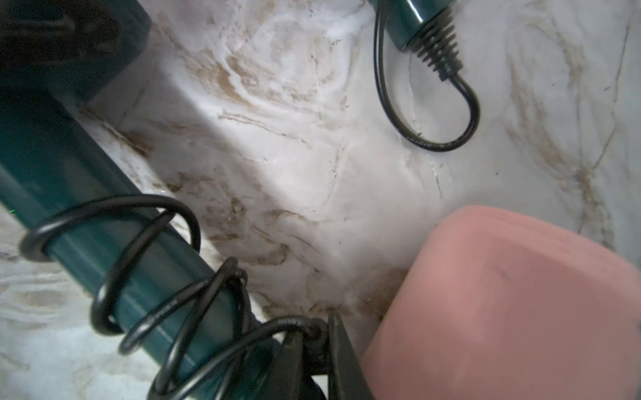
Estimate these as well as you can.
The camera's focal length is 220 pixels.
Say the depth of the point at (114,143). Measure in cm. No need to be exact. About 13 cm from the camera.
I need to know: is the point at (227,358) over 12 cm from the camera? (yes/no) No
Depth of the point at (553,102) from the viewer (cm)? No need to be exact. The camera is 14 cm from the point at (553,102).
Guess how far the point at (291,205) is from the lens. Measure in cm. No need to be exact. 13 cm from the camera.
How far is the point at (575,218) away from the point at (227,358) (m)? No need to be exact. Estimated: 0.21 m.
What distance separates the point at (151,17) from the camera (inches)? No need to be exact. Maybe 5 in.
